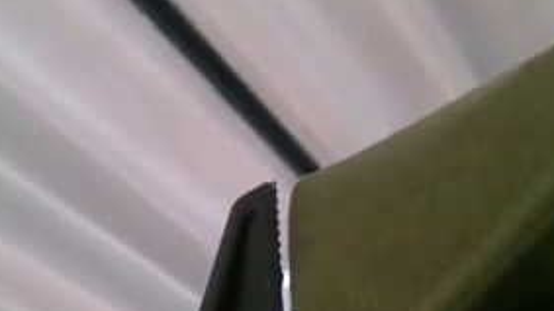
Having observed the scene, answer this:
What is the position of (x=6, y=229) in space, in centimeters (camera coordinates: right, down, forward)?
(-56.9, 15.6, 129.5)

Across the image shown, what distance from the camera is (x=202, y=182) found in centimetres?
131.7

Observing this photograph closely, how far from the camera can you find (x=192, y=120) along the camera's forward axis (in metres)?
1.22

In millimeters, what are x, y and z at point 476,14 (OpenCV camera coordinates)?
(355, -248, 1193)

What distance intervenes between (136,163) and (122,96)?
0.16 metres

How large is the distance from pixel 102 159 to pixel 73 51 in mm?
240

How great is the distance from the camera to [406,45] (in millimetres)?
1219

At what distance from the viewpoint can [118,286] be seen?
144.2 centimetres

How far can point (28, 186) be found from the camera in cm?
123.7

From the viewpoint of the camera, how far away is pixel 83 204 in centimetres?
129.1

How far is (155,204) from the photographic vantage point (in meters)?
1.34

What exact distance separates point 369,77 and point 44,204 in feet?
2.28

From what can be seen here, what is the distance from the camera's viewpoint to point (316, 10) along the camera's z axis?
1.15m

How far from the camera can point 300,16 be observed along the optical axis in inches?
45.40

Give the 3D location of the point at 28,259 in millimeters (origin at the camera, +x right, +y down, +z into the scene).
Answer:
(-547, 228, 1351)
